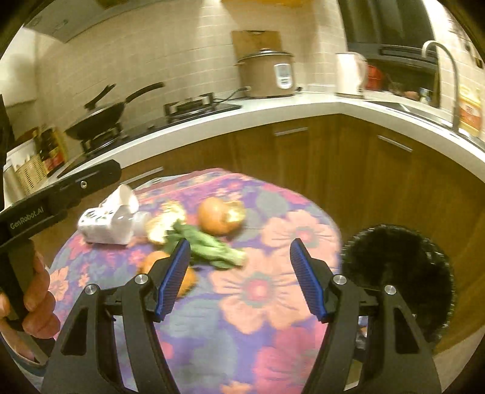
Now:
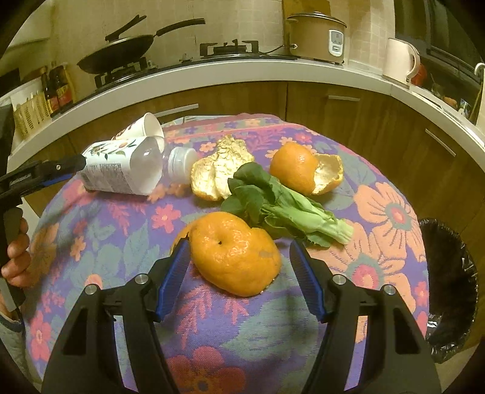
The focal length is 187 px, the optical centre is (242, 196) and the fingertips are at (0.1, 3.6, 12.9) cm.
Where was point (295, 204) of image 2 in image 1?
[201, 242]
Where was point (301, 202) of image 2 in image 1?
[205, 240]
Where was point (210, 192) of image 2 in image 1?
[159, 239]
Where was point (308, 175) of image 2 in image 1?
[219, 220]
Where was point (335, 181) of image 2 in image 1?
[237, 221]
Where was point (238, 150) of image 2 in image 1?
[177, 208]
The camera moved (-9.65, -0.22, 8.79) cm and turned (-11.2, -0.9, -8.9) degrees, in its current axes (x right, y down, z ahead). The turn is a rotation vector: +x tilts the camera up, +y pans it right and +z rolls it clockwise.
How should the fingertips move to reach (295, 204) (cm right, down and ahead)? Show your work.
Match in image 1: (201, 242)
Lens distortion: small
With the camera's turn undone = (201, 242) rotated by (11.2, 0.9, 8.9) degrees = (201, 198)
Parallax in x = 201 - 295 = -94 px
Pixels from centre = 201 - 242 = -41 px
Depth = (focal length * move right - pixels from centre * move ahead) / parallax = (187 * (-9.65) - (-41) * 8.79) / (-94) = (-1804.55 - (-360.39)) / (-94) = -1444.16 / (-94) = 15.4 cm
Right of the camera: about 4.5 cm
Down from the camera: about 0.7 cm
From the fingertips = (right, down, depth) - fingertips = (4.5, 0.7, 15.4) - (0.1, 3.6, 12.9) = (4.4, -2.9, 2.5) cm
Would the fingertips close on that exact spot? no
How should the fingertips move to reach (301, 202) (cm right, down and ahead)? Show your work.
Match in image 1: (205, 240)
Lens distortion: small
With the camera's turn undone = (205, 240) rotated by (11.2, 0.9, 8.9) degrees = (205, 197)
Parallax in x = 205 - 301 = -96 px
Pixels from centre = 205 - 242 = -37 px
Depth = (focal length * move right - pixels from centre * move ahead) / parallax = (187 * (-9.65) - (-37) * 8.79) / (-96) = (-1804.55 - (-325.23)) / (-96) = -1479.32 / (-96) = 15.4 cm
Right of the camera: about 5.1 cm
Down from the camera: about 0.5 cm
From the fingertips = (right, down, depth) - fingertips = (5.1, 0.5, 15.4) - (0.1, 3.6, 12.9) = (5.0, -3.1, 2.5) cm
Would the fingertips close on that exact spot? no
